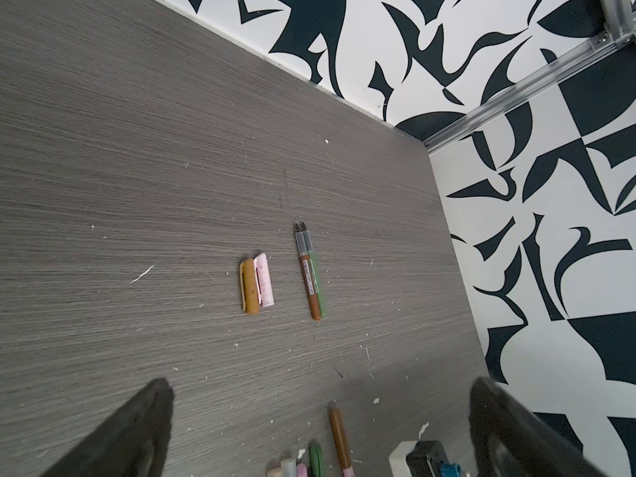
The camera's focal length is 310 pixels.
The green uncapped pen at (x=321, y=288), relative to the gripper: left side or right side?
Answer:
right
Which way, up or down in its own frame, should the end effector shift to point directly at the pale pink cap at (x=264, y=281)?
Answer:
down
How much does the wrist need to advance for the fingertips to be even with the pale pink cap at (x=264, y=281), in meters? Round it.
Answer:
0.23 m
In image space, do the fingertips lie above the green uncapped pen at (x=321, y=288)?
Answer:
no
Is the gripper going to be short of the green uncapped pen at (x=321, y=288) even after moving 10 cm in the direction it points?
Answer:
yes
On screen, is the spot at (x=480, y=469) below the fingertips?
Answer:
yes
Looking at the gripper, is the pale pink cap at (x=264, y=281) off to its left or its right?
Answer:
left
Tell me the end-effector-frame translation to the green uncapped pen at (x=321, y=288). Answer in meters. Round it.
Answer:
0.01 m to the right, then 0.18 m down, then 0.28 m forward
